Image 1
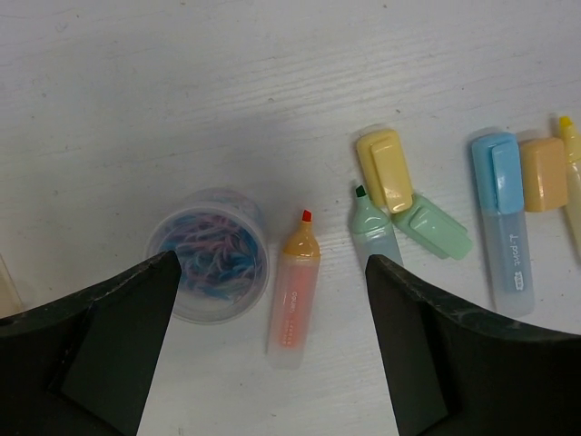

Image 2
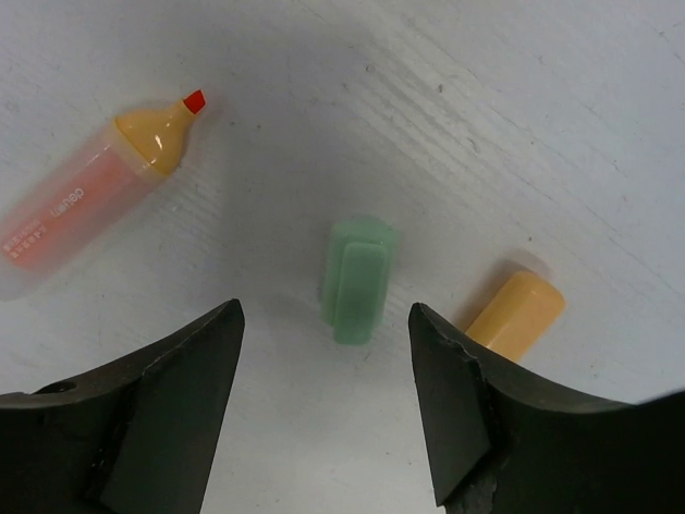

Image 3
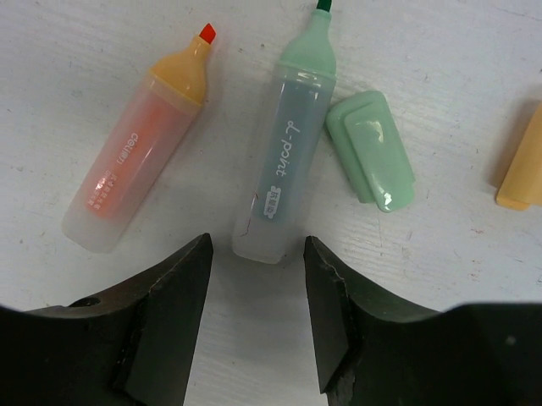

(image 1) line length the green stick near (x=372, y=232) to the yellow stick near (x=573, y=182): 12 cm
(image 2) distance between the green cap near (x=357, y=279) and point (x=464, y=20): 9 cm
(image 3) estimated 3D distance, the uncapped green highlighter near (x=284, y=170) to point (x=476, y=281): 10 cm
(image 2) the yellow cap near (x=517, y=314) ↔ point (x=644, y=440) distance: 13 cm
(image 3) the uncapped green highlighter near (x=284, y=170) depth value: 13 cm
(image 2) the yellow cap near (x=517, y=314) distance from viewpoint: 16 cm
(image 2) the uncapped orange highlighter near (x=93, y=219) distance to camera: 14 cm
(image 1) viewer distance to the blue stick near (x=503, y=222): 21 cm
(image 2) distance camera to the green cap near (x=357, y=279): 15 cm
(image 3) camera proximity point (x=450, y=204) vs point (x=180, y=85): point (x=180, y=85)
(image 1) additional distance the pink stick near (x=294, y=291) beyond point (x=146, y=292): 9 cm
